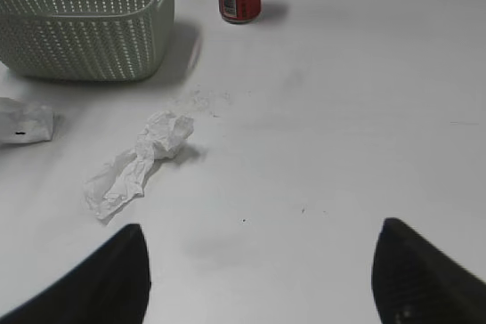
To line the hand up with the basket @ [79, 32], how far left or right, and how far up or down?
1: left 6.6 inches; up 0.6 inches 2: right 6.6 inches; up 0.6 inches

1: left 6.6 inches; up 0.6 inches

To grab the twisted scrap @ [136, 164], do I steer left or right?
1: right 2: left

2: left

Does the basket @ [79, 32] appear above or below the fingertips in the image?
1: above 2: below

1: above

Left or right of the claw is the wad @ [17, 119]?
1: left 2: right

1: left

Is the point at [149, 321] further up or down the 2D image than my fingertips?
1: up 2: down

2: down

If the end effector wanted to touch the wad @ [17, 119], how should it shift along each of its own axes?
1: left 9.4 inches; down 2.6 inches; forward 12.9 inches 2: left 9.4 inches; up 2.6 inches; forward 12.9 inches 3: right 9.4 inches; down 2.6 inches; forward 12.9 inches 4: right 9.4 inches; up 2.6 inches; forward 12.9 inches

1: left 9.4 inches; down 2.6 inches; forward 12.9 inches

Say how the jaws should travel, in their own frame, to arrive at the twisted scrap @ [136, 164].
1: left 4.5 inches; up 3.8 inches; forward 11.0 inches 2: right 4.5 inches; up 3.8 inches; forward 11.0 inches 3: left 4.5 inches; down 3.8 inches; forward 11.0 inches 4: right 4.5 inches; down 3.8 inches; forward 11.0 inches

3: left 4.5 inches; down 3.8 inches; forward 11.0 inches

